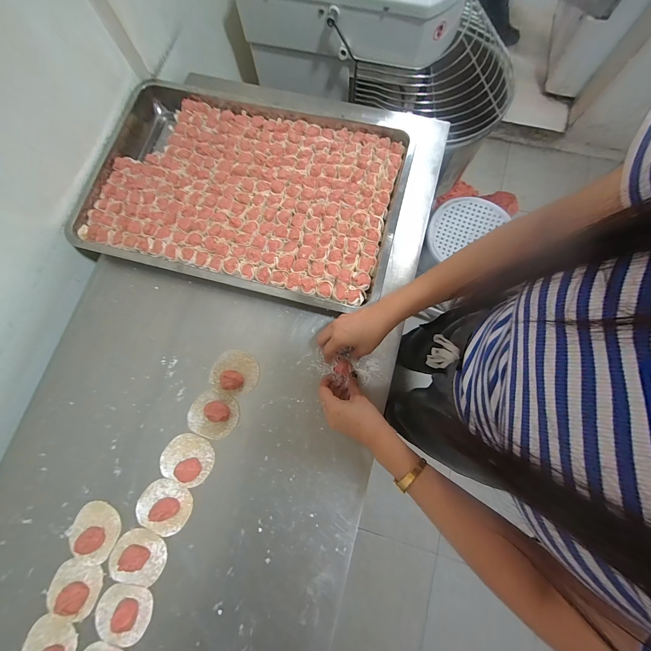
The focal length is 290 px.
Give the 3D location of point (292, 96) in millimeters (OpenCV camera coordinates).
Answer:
(-75, -516, 643)

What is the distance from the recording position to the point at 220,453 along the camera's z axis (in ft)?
1.559

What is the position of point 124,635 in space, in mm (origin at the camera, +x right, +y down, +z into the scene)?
(-295, 455, 419)

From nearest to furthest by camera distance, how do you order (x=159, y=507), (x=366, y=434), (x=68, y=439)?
(x=366, y=434), (x=159, y=507), (x=68, y=439)

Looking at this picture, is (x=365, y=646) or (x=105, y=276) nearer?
(x=105, y=276)

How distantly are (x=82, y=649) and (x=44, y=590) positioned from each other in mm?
103

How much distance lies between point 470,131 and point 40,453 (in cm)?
119.1

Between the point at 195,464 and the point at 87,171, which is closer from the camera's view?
the point at 195,464

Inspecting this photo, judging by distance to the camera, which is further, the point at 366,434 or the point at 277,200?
the point at 277,200

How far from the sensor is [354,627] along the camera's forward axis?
1.078 meters

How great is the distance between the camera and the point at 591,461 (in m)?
0.161

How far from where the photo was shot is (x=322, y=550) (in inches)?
17.22

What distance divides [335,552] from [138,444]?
365 millimetres

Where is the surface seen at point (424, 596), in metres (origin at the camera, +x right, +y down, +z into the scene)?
(0.390, 1.070, 1.129)

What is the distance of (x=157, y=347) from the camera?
1.701ft

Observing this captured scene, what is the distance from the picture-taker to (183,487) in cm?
46.5

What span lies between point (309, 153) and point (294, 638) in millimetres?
809

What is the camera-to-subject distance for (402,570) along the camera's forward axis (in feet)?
3.722

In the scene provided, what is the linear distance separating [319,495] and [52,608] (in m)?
0.422

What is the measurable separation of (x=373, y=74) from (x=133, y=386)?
2.938ft

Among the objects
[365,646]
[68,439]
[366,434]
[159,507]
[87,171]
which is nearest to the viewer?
[366,434]

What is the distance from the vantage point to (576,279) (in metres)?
0.180

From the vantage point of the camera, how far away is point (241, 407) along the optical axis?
1.607ft
